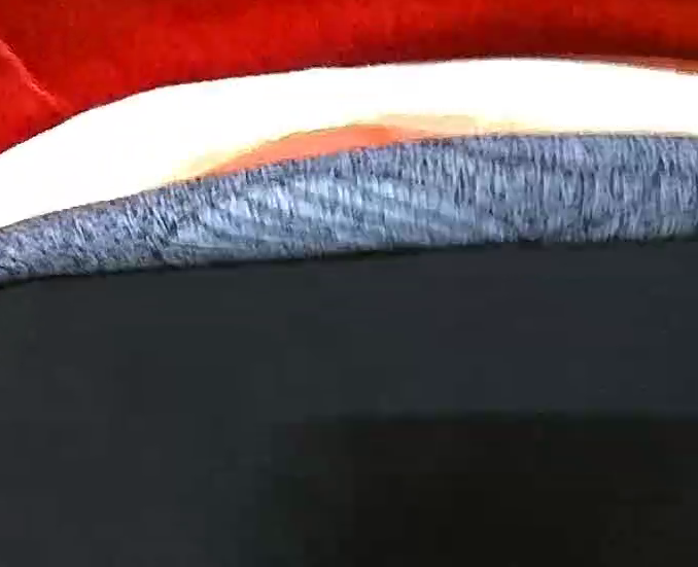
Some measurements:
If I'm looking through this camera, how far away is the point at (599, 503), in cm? 11.5 cm
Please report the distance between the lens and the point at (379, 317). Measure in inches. 6.1 in
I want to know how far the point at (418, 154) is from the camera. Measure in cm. 16.0 cm
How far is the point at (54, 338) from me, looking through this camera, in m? 0.178 m
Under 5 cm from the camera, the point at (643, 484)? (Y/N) N
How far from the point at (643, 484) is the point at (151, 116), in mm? 189 mm
